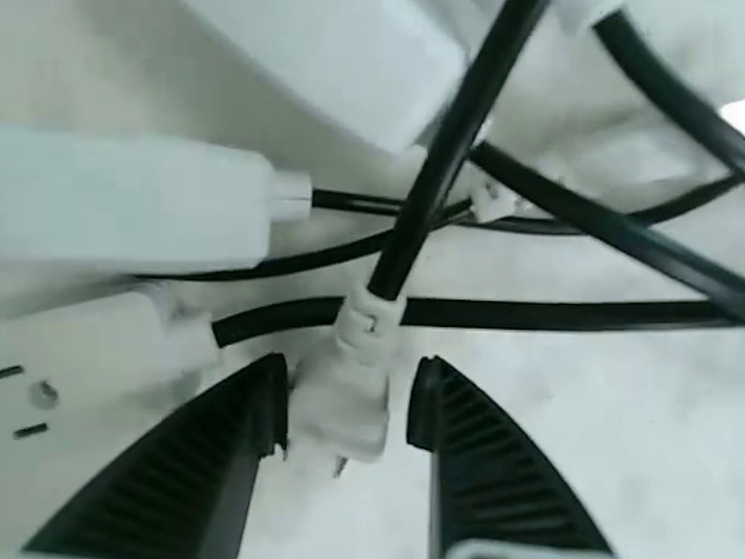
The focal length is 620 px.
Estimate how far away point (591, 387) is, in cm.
13.4
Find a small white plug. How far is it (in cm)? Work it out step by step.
Position in the image: (335, 407)
Opposite edges: (296, 371), (389, 383)
Span in pixels = √((389 − 296)² + (383 − 371)²) = 94 px
Physical span ≈ 1.9 cm
Depth = focal length × physical span ÷ span in pixels = 620 × 1.9 ÷ 94 = 12.5 cm
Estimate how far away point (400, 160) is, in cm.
12.1
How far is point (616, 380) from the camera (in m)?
0.133
